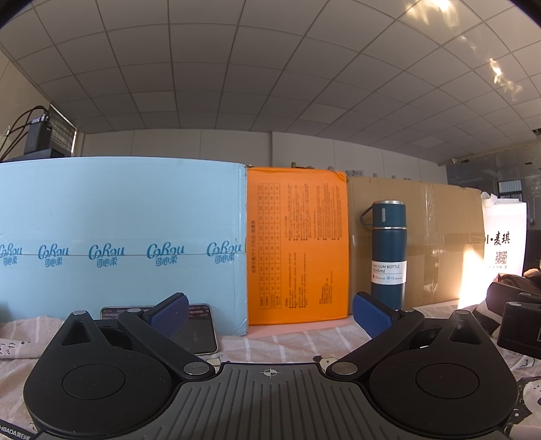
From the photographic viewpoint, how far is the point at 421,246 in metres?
0.488

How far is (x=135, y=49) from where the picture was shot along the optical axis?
1657 mm

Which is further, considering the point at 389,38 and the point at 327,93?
the point at 327,93

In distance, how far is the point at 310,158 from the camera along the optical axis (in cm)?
417.3

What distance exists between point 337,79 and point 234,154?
2.050m

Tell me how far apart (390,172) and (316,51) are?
10.788 ft

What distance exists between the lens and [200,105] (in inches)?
118.19

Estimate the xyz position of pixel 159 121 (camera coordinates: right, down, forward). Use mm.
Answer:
(-1677, -1670, 3241)

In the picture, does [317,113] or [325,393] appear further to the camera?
[317,113]

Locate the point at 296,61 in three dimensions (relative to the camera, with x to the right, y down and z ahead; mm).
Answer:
(257, -1757, 2156)

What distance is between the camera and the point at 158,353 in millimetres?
66

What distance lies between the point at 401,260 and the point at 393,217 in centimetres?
7.7

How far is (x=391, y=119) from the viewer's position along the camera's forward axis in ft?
10.859

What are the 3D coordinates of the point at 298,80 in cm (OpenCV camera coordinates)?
(30.3, -174.6, 251.4)

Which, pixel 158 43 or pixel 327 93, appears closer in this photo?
pixel 158 43

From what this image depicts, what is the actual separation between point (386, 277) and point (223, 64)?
262.1 centimetres

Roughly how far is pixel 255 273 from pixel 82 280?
292 millimetres

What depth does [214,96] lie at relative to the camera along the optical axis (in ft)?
9.169

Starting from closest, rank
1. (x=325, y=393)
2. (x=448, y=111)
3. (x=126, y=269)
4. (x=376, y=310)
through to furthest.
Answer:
(x=325, y=393) → (x=376, y=310) → (x=126, y=269) → (x=448, y=111)

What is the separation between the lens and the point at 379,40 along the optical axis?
1670mm

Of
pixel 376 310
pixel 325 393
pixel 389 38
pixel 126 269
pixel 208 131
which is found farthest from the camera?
pixel 208 131

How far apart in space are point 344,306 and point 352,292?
32mm

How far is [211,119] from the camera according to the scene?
3415 mm
